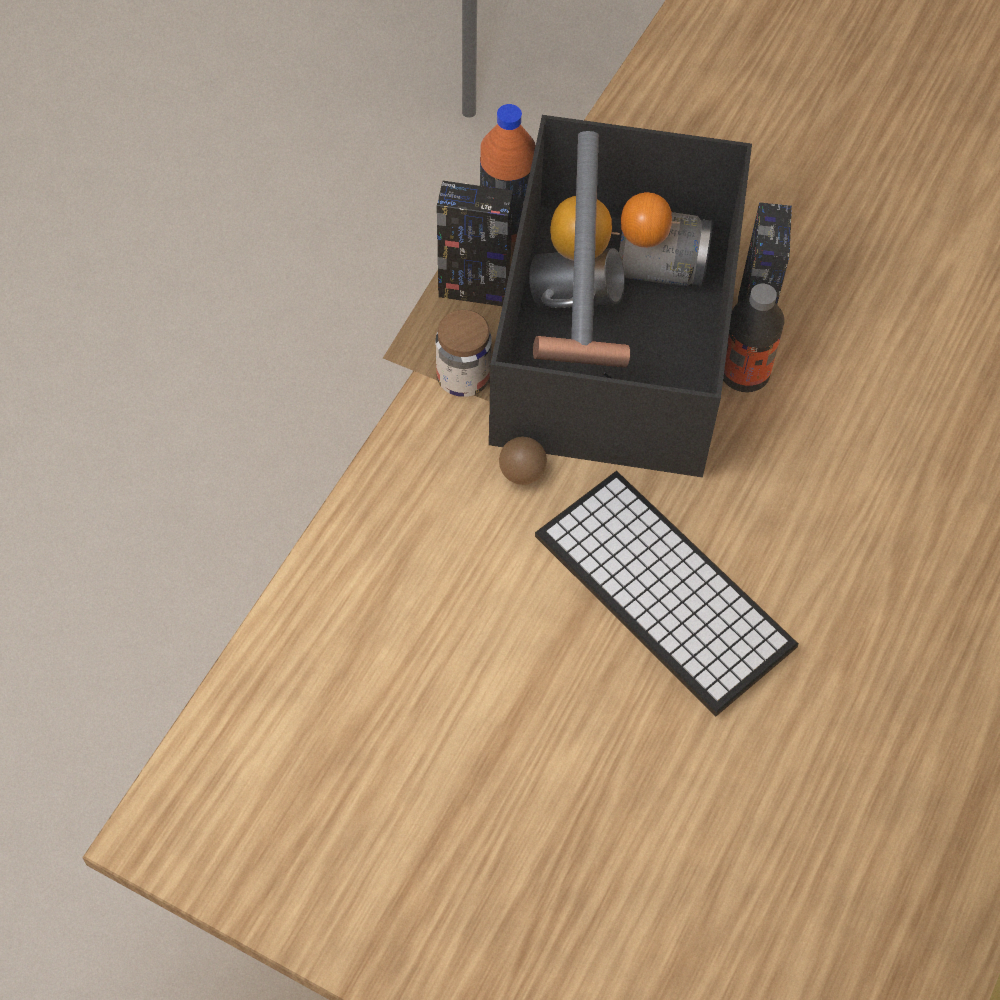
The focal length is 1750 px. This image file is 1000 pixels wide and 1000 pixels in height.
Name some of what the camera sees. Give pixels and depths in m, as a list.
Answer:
- box (474, 242): 2.119 m

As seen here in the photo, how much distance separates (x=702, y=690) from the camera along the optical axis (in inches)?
76.43

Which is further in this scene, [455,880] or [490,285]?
[490,285]

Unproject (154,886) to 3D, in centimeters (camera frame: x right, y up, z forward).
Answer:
(-36.1, -40.4, 183.2)

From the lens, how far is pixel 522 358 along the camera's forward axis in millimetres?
2177

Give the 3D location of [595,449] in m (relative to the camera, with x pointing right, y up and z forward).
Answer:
(0.113, 0.060, 2.084)

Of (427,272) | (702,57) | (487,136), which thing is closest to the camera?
(487,136)

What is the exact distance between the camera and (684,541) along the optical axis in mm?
2037

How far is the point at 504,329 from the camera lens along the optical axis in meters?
2.023

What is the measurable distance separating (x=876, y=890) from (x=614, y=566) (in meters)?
0.459

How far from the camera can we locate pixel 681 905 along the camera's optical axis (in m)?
1.832

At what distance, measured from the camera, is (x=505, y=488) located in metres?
2.085

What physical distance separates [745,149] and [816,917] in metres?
0.921

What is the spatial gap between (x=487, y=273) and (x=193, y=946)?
1.111 metres

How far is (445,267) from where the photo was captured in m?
2.170

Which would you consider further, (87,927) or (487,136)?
(87,927)

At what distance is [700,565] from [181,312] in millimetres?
1456

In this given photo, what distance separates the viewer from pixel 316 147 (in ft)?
11.033
